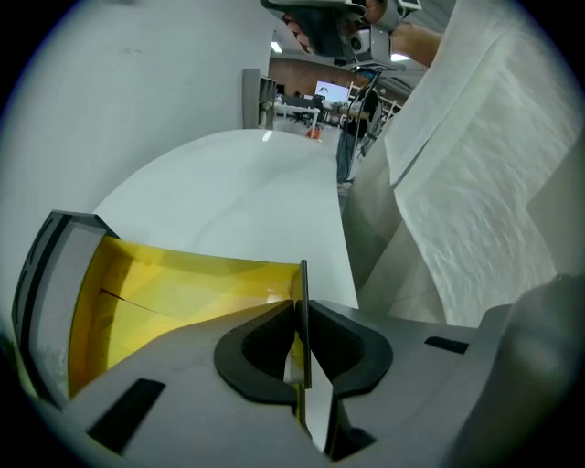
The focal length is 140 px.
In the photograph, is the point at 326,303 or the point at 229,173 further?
the point at 229,173

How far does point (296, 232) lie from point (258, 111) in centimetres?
129.5

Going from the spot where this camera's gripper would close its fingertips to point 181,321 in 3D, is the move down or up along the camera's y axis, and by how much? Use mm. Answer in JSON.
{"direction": "down", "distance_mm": 47}

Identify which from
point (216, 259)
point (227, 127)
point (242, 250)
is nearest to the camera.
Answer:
point (216, 259)

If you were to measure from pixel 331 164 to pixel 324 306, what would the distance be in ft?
1.028

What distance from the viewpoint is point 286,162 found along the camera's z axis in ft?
0.939

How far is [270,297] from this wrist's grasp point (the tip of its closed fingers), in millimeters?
46

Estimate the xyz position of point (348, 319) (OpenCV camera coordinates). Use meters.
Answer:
(0.030, 0.049, 0.069)

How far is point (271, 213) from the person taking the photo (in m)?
0.188

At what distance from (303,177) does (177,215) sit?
0.220m

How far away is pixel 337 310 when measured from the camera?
0.274 ft

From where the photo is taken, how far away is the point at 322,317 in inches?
3.19

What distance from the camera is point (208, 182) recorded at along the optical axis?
214mm

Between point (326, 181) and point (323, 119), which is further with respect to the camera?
point (323, 119)

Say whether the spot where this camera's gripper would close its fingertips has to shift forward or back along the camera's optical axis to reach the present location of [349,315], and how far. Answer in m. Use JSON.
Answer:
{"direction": "back", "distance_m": 0.035}

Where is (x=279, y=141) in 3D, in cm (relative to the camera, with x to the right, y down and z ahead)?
(-5.1, -27.5, 36.7)

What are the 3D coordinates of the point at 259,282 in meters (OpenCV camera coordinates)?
(-0.040, 0.053, 0.141)

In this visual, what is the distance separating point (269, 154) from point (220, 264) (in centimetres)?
28.4

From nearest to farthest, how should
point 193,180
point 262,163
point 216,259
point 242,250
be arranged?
1. point 216,259
2. point 242,250
3. point 193,180
4. point 262,163

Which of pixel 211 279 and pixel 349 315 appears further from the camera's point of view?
pixel 211 279

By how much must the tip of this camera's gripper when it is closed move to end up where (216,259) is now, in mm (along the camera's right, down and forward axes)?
(-89, -28, 17)

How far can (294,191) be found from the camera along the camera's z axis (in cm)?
22.4

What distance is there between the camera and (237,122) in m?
0.874

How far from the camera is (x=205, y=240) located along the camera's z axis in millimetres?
149

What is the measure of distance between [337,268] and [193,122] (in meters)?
0.790

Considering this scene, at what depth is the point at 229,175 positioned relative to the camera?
0.232 metres

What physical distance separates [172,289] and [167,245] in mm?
54
